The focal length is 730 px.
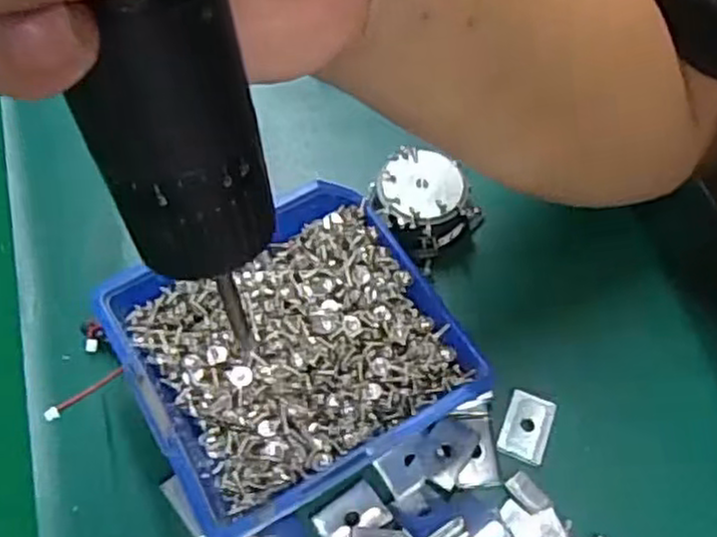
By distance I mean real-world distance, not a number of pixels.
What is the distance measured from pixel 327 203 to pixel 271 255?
0.110 ft

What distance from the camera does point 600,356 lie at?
1.132ft

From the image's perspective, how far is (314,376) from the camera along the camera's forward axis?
0.29 m

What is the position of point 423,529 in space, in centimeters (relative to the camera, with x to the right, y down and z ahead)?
(2.5, 10.0, 28.1)

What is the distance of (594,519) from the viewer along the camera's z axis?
0.30 meters

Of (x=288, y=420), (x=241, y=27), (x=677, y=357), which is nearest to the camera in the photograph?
(x=241, y=27)

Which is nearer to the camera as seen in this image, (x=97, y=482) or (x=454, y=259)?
(x=97, y=482)

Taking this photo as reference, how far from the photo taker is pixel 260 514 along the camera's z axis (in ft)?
0.80

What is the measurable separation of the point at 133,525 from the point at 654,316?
25.6cm

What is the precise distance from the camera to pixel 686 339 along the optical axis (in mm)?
351

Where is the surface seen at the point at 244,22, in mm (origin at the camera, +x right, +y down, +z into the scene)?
(-24, -52, 153)

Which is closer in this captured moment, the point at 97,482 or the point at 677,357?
the point at 97,482

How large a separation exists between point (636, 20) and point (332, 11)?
0.554 ft

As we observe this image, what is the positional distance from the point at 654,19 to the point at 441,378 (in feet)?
0.53

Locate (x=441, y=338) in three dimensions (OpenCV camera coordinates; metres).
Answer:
(0.034, 0.028, 0.298)

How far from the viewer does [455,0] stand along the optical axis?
0.616ft

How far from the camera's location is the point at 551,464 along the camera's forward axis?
12.23 inches

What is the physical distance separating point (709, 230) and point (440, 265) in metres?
0.14

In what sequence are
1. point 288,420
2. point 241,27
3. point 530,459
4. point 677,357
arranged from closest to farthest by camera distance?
1. point 241,27
2. point 288,420
3. point 530,459
4. point 677,357

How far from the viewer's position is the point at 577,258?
367mm

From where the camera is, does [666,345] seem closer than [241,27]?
No

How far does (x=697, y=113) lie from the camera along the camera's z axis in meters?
0.29

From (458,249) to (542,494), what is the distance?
0.12 m
